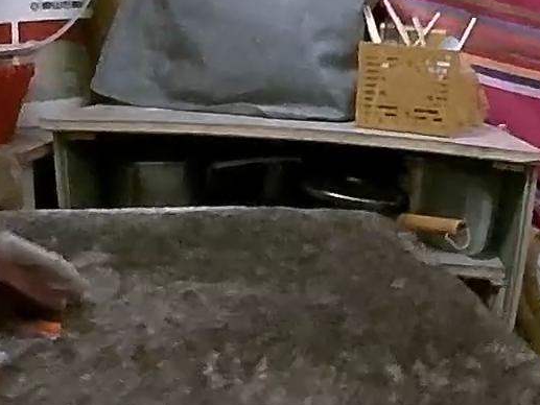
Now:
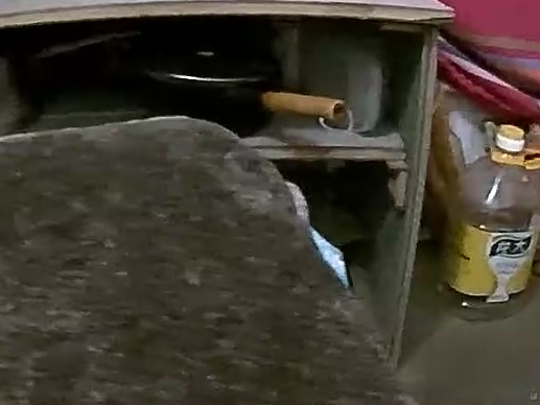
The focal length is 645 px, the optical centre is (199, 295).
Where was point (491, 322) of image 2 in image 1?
out of view
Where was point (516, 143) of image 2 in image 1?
out of view
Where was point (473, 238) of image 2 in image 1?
out of view
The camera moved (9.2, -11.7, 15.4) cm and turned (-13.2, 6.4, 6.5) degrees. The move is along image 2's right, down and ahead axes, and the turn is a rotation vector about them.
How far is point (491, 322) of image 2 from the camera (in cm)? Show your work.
Match in image 1: out of view, so can't triangulate
Depth ≈ 106.1 cm
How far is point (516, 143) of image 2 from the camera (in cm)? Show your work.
Match in image 1: out of view, so can't triangulate
Depth ≈ 93.8 cm
